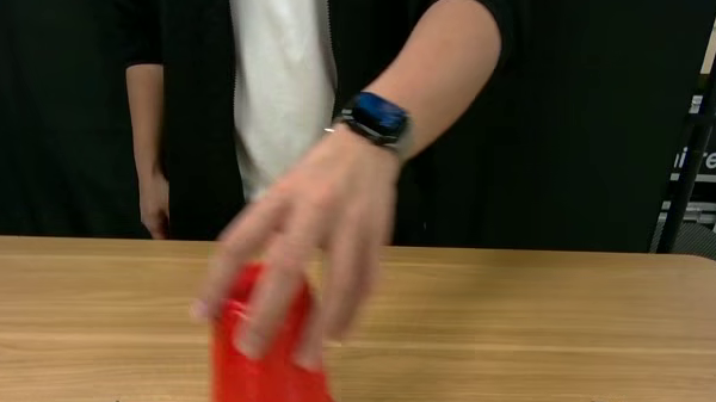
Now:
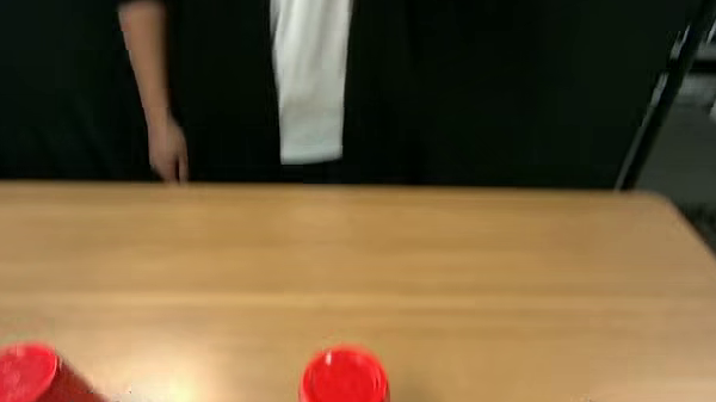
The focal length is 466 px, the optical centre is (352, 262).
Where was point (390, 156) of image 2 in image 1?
[401, 223]
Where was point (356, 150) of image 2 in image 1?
hidden
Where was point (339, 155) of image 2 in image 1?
hidden
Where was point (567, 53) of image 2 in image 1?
[578, 123]
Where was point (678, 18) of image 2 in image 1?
[683, 93]
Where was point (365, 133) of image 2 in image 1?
hidden
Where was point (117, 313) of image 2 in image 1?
[65, 351]
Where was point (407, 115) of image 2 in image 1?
[418, 179]
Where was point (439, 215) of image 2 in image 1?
[460, 268]
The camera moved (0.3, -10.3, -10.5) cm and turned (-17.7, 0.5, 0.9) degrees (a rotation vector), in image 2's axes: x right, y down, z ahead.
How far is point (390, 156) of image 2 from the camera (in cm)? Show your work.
Match in image 1: (401, 223)
Lens distortion: small
Corrected for the turn = (401, 223) rotated by (17.7, -0.5, -0.9) degrees = (399, 68)
Disparity in y = 68 - 156 = -88 px
Pixels from centre = 68 - 262 = -194 px
Depth = (focal length * move down - pixels from centre * move ahead) / disparity = (466 * (-10.3) - (-194) * (-10.5)) / (-88) = (-4799.8 - 2037) / (-88) = -6836.8 / (-88) = 77.7 cm
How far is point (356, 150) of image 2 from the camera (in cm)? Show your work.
Match in image 1: hidden, so can't triangulate
Estimated depth ≈ 76.2 cm
